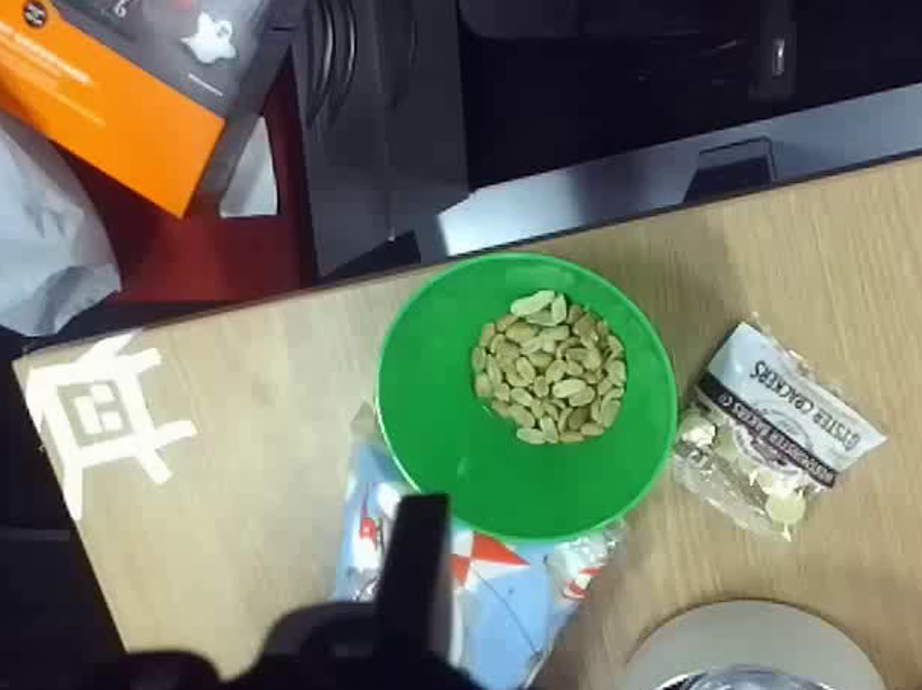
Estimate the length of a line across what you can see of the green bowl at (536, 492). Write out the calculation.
True size: about 15.9 cm
Edges: (406, 305), (650, 487)
Size in pixels = sqrt((650 - 406)^2 + (487 - 305)^2) = 304 px
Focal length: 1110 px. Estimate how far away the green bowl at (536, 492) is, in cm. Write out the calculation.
Depth = focal length * true size / size in pixels = 1110 * 15.9 / 304 = 58.1 cm
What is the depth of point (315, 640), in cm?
11.6
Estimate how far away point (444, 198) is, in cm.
122.5
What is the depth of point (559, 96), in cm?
133.9
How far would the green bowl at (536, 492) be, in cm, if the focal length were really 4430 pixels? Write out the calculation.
Depth = focal length * true size / size in pixels = 4430 * 15.9 / 304 = 231.7 cm
